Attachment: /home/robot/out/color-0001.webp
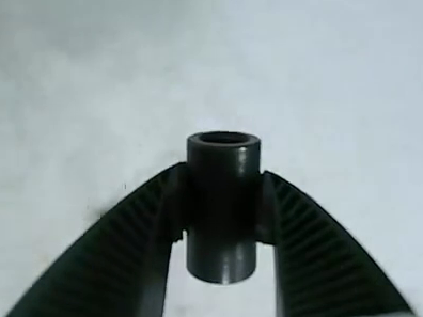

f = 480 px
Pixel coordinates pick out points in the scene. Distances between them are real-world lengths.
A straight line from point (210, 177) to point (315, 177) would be 5.0 inches long.
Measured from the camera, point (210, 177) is 5.1 inches away.
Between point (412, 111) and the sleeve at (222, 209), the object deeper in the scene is point (412, 111).
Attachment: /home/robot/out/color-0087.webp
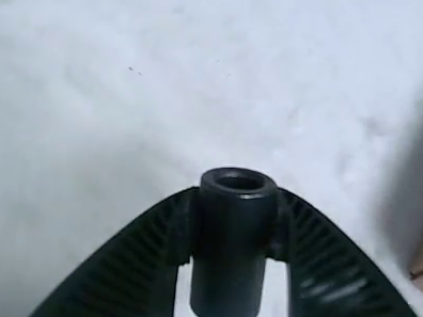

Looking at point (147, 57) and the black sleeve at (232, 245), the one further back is point (147, 57).
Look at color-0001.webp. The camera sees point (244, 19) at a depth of 9.0 inches.
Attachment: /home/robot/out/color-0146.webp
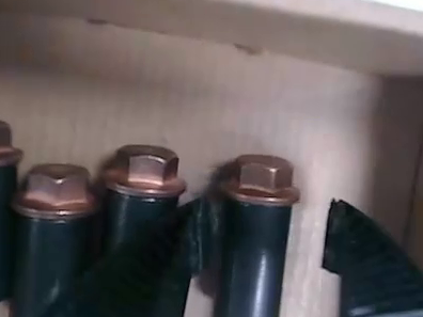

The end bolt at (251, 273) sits 4.5 inches from the camera.
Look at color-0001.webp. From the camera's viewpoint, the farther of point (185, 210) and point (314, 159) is point (314, 159).
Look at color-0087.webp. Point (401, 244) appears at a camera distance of 8.1 inches.
